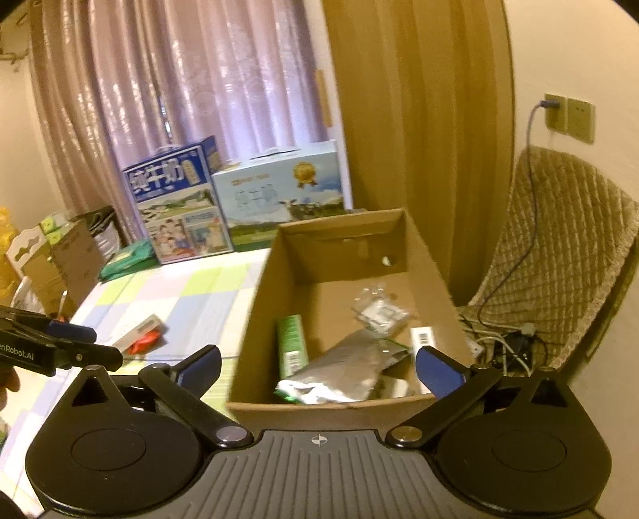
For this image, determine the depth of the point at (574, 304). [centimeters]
45.8 cm
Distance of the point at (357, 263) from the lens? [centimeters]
52.6 cm
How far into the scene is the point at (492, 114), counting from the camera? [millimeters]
621 mm
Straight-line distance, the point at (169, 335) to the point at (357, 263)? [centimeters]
37.2 cm
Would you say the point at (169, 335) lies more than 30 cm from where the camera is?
Yes
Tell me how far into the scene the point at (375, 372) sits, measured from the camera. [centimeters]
30.6 cm
